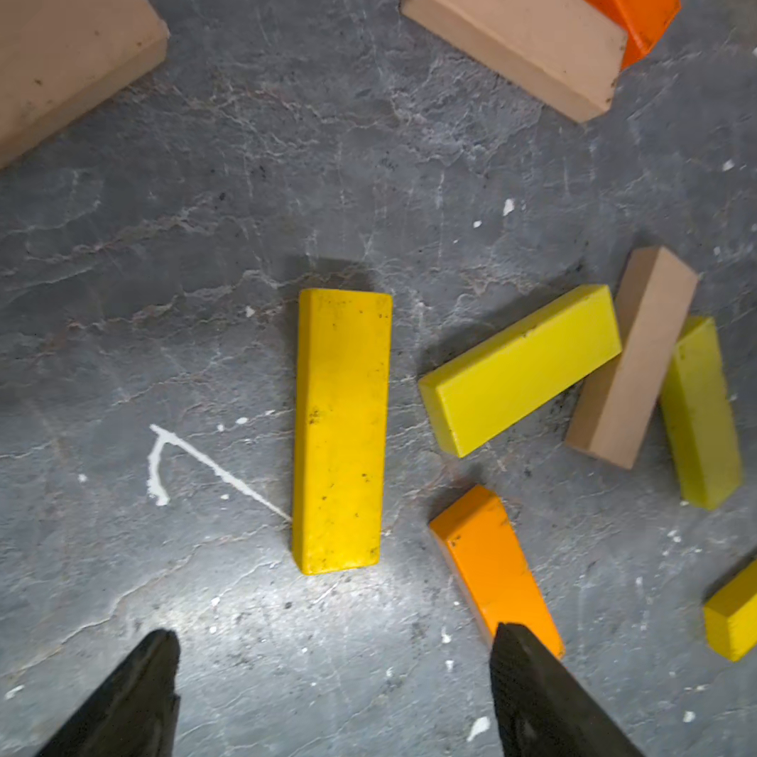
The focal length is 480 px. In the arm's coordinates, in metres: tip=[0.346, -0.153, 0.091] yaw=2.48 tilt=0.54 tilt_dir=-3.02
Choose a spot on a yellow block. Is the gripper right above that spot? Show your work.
Yellow block: at (340, 431)
Going straight down, the gripper lands at: (249, 527)
Offset right in the picture ≈ 0.027 m
Offset up in the picture ≈ 0.032 m
Picture right, in the arm's axes = (cos(yaw), sin(yaw)) = (cos(2.48), sin(2.48)) = (-0.789, 0.614)
Picture up, in the arm's axes = (-sin(yaw), cos(yaw)) = (-0.614, -0.789)
Move = offset right × picture right + offset up × picture up = 0.027 × (-0.789, 0.614) + 0.032 × (-0.614, -0.789) = (-0.041, -0.009) m
Goal = tip + move = (0.346, -0.153) + (-0.041, -0.009) = (0.305, -0.162) m
Distance to move = √((-0.041)² + (-0.009)²) = 0.042 m
Lined up (within 0.02 m)? 0.042 ≥ 0.02, so no
